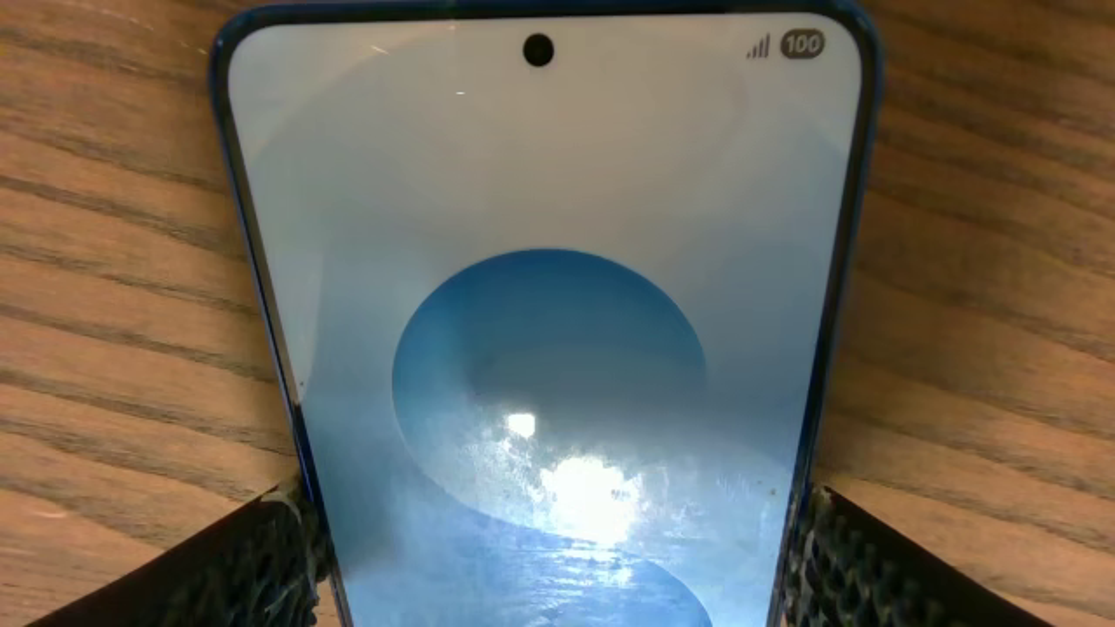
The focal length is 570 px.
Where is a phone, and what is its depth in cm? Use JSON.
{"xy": [547, 183], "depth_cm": 6.5}
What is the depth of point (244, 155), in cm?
6.7
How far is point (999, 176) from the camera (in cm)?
7.5
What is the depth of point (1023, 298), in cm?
8.1
